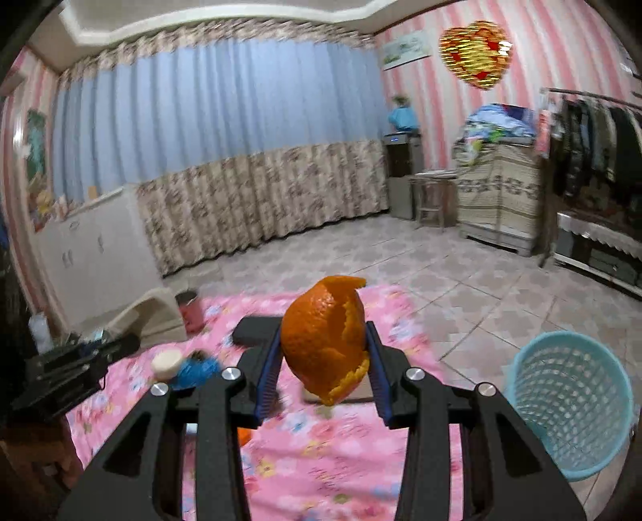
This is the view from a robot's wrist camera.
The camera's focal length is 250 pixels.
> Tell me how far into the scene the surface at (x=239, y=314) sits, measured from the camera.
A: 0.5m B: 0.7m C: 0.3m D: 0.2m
A: 0.5m
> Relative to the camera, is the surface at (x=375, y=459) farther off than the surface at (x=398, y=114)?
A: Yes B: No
B: No
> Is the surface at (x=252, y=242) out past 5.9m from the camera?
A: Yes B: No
B: No
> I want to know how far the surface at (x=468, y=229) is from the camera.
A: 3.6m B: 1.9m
B: 1.9m
